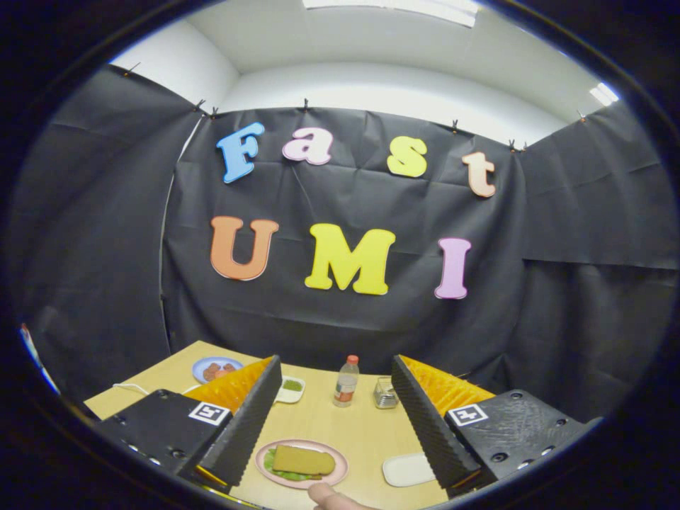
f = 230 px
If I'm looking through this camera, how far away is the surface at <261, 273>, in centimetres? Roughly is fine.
93 cm
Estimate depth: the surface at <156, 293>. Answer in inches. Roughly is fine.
32 in
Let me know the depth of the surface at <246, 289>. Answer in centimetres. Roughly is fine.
93 cm
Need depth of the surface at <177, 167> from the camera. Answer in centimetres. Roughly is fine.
82 cm
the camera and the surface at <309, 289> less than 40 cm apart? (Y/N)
N
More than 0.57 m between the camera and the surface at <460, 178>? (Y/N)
Y
